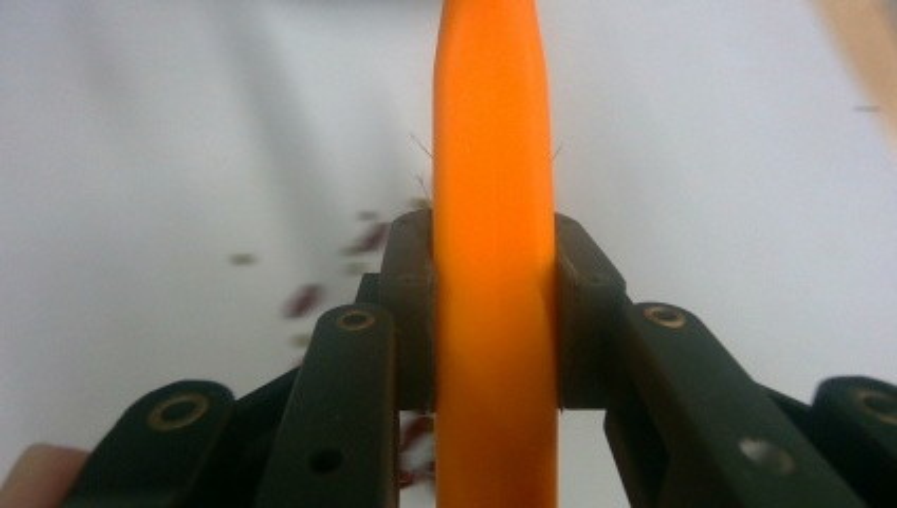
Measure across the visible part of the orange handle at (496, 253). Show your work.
Physical size: about 1.8 cm
Opposite edges: (434, 254), (553, 253)
Size in the image = sqrt((553 - 434)^2 + (254 - 253)^2) = 119 px
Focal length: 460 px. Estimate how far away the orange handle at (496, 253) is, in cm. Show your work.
Distance = focal length * physical size / size in the image = 460 * 1.8 / 119 = 7.0 cm
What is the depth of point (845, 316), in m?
0.246
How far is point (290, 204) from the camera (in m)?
0.187
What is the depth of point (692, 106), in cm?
24.8
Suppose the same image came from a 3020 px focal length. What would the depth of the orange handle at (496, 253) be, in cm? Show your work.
Distance = focal length * physical size / size in the image = 3020 * 1.8 / 119 = 45.7 cm
